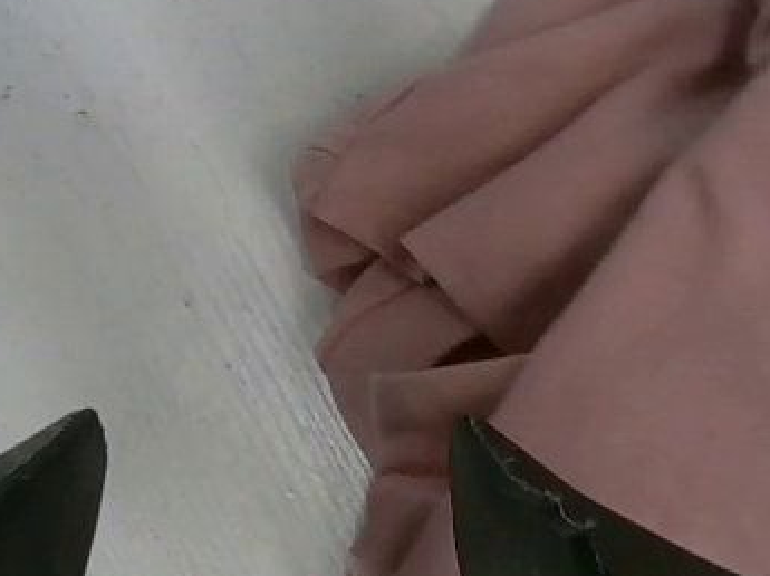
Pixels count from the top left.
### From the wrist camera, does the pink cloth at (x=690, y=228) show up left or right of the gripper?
right

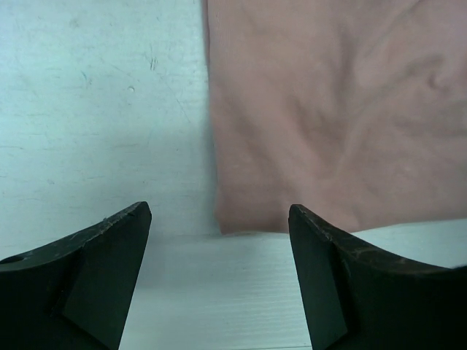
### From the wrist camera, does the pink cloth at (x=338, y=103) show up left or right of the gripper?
right

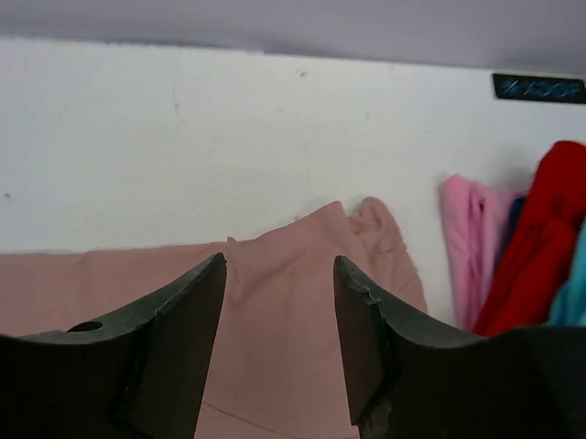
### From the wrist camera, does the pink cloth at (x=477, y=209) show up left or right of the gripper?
right

